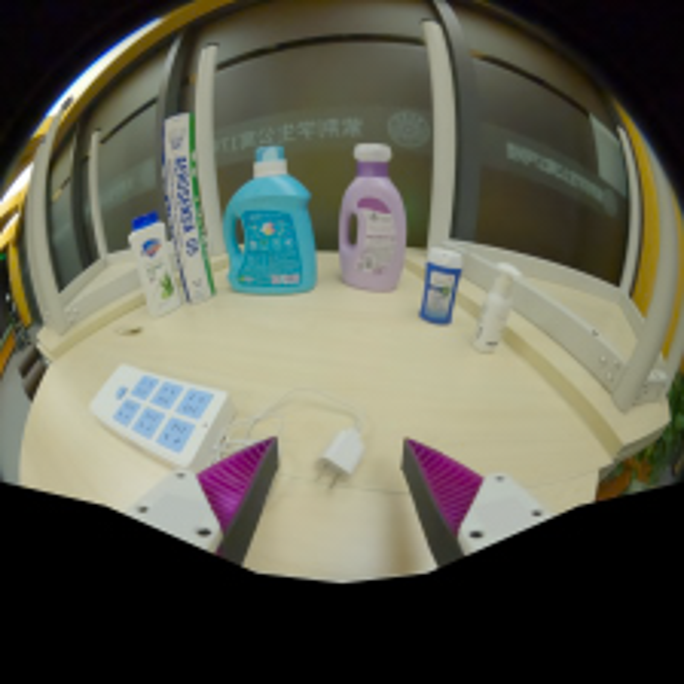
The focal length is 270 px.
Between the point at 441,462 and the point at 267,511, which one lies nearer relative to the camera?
the point at 441,462

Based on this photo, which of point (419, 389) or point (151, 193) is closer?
point (419, 389)

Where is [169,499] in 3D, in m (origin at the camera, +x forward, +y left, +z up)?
(0.073, 0.067, -0.062)

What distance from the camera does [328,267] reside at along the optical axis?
0.612m

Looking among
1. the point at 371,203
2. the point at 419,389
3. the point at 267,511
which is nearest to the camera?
the point at 267,511

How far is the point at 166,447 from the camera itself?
7.49 inches

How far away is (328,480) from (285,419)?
0.082 metres

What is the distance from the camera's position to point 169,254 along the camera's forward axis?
16.22 inches

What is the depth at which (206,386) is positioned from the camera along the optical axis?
0.298 metres

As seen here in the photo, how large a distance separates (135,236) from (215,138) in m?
0.572

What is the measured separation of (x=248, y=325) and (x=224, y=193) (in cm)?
63.6

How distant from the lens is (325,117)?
56.3 centimetres

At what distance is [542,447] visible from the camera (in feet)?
0.693

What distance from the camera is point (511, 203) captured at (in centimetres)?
60.7

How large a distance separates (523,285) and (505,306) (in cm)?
12.1

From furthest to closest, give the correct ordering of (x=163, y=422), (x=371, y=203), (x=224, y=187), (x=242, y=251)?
(x=224, y=187), (x=242, y=251), (x=371, y=203), (x=163, y=422)

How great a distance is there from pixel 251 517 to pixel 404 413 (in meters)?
0.204

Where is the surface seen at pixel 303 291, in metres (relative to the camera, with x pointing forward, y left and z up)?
(0.493, 0.072, 0.093)

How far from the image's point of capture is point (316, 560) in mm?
147

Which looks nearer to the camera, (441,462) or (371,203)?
(441,462)

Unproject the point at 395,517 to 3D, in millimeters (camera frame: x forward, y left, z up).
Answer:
(177, -43, -142)

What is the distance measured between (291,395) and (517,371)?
11.93 inches

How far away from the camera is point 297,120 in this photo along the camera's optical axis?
57.6cm
